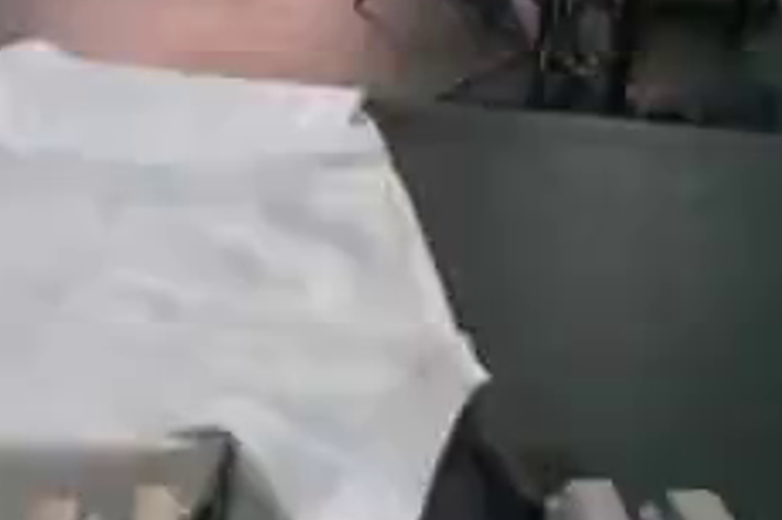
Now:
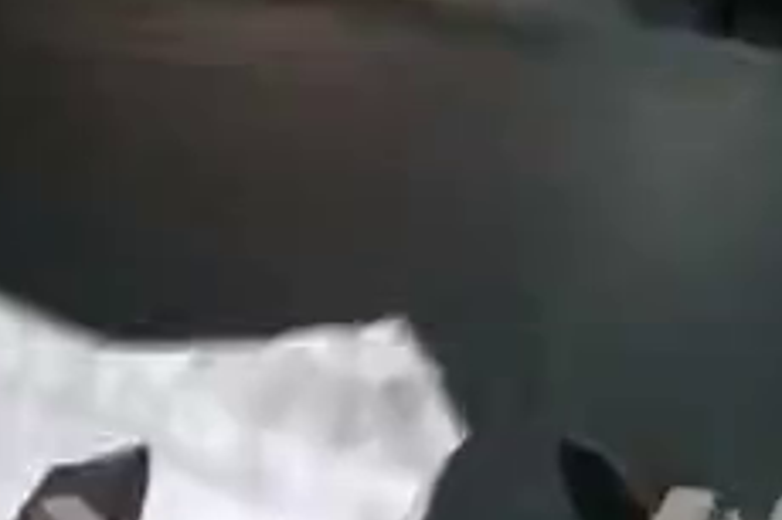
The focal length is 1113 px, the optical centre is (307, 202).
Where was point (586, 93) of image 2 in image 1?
[459, 173]
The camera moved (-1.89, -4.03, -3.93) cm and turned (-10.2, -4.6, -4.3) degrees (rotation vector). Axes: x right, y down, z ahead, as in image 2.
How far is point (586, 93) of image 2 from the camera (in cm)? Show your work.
Match in image 1: (459, 173)
Lens distortion: small
Without the rotation = (459, 173) rotated by (10.2, 4.6, 4.3) degrees = (565, -15)
Shift in y = -15 − 93 = -108 px
Pixels from centre = -15 − 202 = -217 px
Depth = (focal length × move down − pixels from centre × move ahead) ÷ shift = (1113 × (-4.03) − (-217) × (-3.93)) ÷ (-108) = (-4485.39 − 852.81) ÷ (-108) = -5338.2 ÷ (-108) = 49.4 cm
